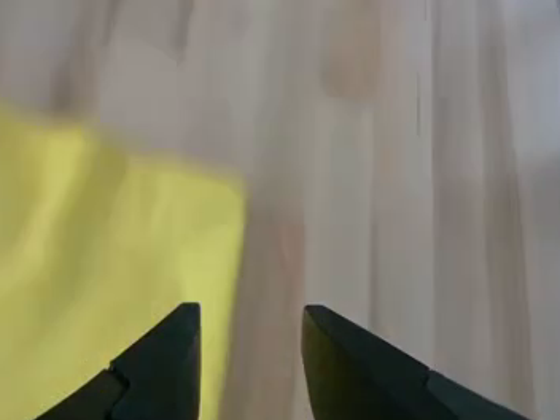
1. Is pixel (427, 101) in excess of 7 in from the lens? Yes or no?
yes
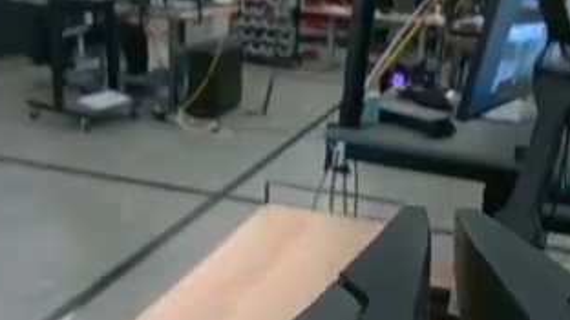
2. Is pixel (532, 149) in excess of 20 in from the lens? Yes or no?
yes
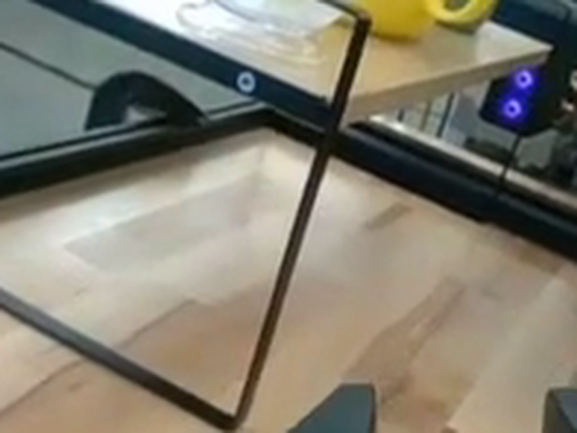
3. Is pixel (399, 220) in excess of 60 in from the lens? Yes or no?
no
